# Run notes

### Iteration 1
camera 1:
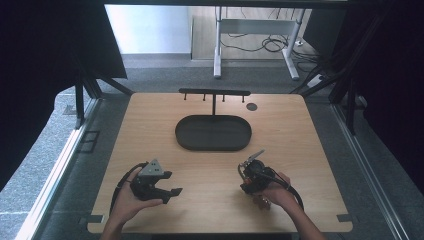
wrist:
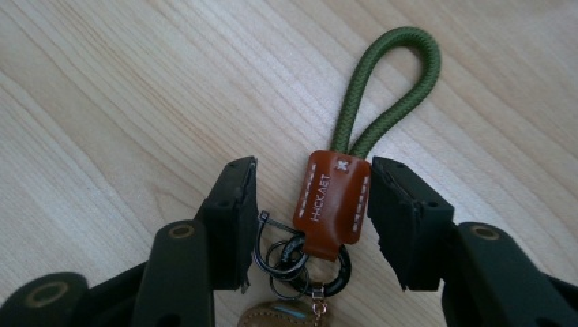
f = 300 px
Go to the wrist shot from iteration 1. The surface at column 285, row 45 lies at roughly 13.0 cm from the camera.

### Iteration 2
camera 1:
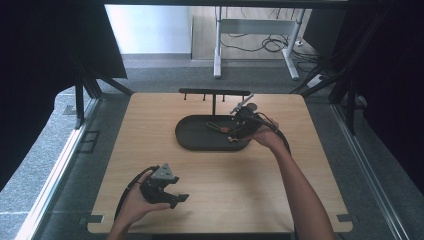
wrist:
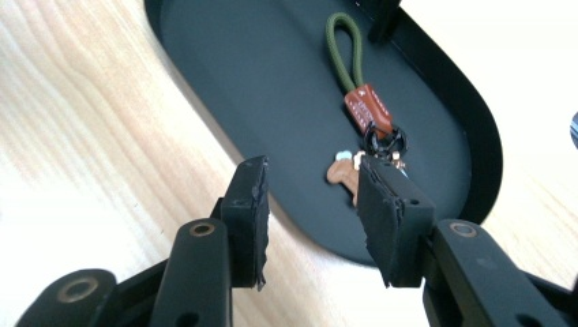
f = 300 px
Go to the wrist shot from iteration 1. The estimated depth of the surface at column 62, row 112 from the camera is 12.9 cm.
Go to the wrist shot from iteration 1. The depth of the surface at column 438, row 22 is 13.1 cm.
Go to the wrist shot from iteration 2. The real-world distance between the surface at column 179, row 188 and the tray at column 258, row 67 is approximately 10.9 cm.
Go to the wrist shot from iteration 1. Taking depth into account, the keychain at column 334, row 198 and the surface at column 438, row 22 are 9.3 cm apart.
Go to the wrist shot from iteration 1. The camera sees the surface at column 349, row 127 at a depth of 12.1 cm.
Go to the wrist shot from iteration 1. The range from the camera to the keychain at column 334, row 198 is 11.1 cm.
